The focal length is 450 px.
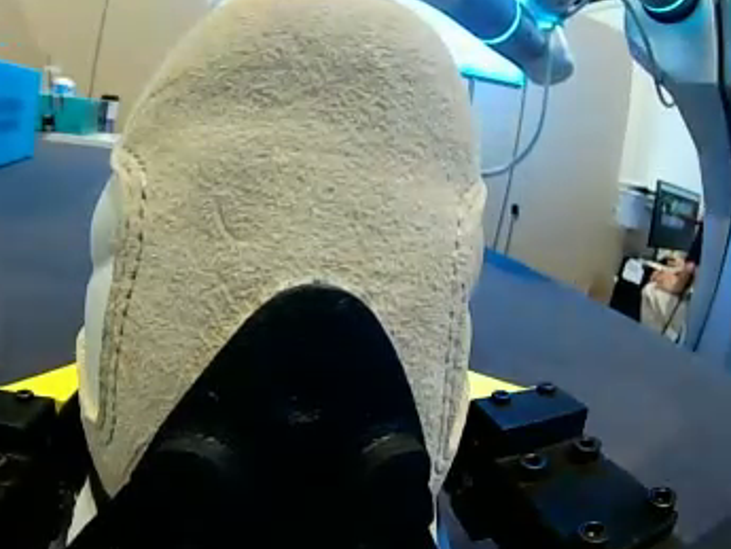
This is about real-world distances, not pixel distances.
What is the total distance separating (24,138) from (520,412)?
0.70 m

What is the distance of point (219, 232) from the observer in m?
0.07

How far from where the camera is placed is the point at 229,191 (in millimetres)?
67

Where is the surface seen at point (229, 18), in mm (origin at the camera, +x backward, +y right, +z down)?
(-66, -22, -44)

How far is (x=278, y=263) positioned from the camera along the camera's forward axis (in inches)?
2.69

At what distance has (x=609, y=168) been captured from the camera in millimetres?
2483

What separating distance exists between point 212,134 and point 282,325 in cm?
3.2

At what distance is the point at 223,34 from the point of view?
0.07 m

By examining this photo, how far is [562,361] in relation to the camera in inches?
10.34

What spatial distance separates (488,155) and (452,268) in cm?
245.2

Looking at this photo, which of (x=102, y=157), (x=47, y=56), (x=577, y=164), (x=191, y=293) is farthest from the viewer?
(x=577, y=164)

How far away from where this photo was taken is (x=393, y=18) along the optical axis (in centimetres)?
7.2

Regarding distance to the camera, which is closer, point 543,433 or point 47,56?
point 543,433

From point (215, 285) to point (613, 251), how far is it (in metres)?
3.12

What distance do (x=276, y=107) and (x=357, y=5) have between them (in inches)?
0.98

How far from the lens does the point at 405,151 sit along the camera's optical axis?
0.247 feet

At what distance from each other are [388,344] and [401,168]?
0.03 meters

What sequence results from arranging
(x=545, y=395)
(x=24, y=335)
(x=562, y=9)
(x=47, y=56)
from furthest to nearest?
1. (x=47, y=56)
2. (x=562, y=9)
3. (x=24, y=335)
4. (x=545, y=395)

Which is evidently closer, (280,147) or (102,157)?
(280,147)

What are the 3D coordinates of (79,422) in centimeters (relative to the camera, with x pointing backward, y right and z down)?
(-8.1, -6.0, 3.6)

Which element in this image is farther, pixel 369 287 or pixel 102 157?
pixel 102 157

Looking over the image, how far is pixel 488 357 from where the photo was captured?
0.25 metres

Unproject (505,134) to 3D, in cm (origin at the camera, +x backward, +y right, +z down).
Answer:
(-233.0, 80.3, -73.2)
